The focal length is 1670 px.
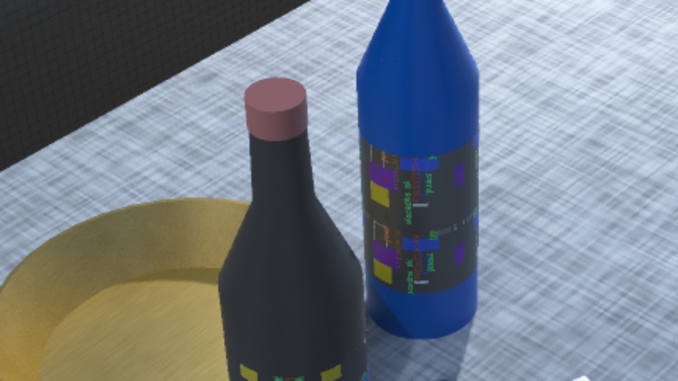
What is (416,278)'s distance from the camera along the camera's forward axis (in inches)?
42.45

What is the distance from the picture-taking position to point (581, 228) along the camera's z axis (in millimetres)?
1198

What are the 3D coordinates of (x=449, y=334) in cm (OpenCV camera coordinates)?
(7.4, 9.7, 111.3)

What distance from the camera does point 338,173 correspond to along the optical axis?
4.150 feet

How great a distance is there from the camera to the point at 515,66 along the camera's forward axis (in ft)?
4.504

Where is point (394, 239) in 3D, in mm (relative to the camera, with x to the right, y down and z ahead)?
(35, 31, 1064)

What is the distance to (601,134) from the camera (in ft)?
4.235

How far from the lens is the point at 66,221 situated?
4.040ft

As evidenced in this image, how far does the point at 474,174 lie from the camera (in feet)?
3.462

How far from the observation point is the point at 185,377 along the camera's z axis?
1.087m
